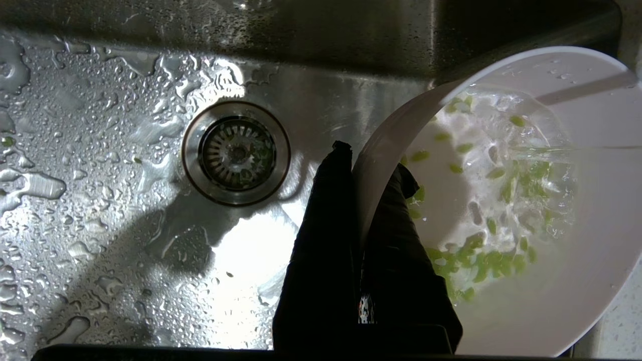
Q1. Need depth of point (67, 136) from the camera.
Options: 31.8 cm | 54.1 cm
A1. 31.8 cm

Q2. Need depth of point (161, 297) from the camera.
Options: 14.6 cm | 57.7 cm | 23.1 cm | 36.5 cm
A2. 36.5 cm

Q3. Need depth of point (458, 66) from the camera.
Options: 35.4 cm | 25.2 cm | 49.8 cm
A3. 35.4 cm

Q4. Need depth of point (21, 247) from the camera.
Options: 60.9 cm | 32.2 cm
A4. 32.2 cm

